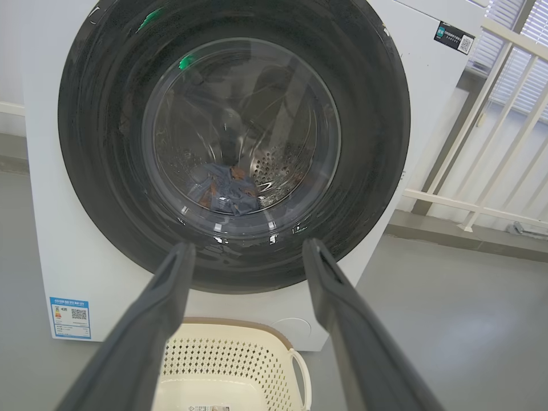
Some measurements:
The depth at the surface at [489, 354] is 79.7 centimeters.
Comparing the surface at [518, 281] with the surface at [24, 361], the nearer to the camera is the surface at [24, 361].
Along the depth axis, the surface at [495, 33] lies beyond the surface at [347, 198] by 54.9 centimeters.
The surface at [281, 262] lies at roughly 44.0 centimeters from the camera.
